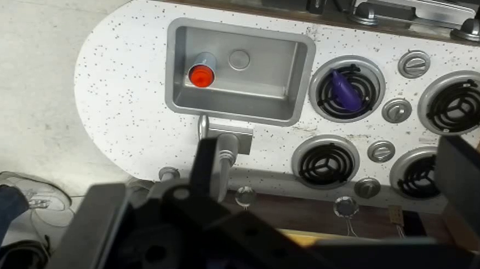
Operator: What depth does the camera see the white counter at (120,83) at?
Robot: approximately 733 millimetres
Operator: How long would the grey sink be if I held it up to a ruler?
Robot: approximately 253 millimetres
Operator: How far would I have to move to get from the stove at (367,132) to the grey sink at (241,116) in a straight line?
Robot: approximately 245 millimetres
Operator: Compute the depth of the grey sink in camera coordinates.
Robot: approximately 754 millimetres
